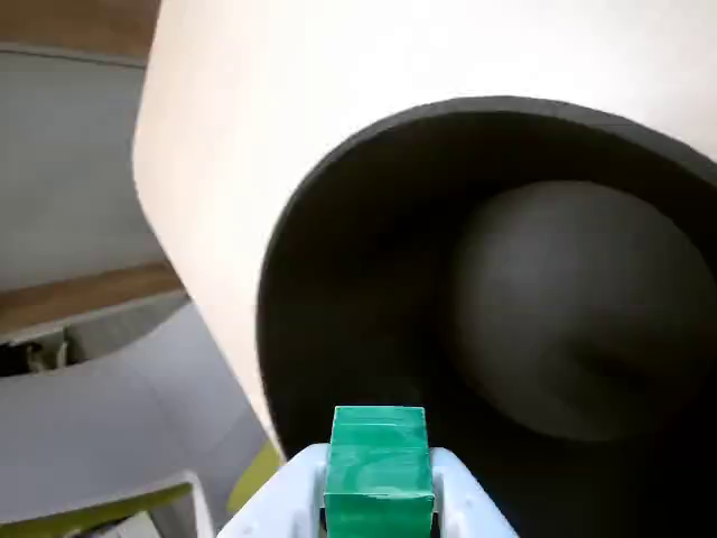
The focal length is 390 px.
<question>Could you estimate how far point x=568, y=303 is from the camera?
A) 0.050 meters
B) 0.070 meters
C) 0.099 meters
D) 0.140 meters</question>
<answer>D</answer>
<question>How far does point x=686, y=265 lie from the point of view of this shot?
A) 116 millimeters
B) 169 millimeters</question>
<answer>A</answer>
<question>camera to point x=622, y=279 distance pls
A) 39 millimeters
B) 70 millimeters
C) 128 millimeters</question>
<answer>C</answer>
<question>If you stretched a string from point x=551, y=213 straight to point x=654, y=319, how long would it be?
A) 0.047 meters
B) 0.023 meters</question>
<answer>A</answer>
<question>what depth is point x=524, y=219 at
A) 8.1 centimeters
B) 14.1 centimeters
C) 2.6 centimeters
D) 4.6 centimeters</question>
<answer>B</answer>
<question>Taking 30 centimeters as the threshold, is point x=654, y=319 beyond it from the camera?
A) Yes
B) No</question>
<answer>B</answer>
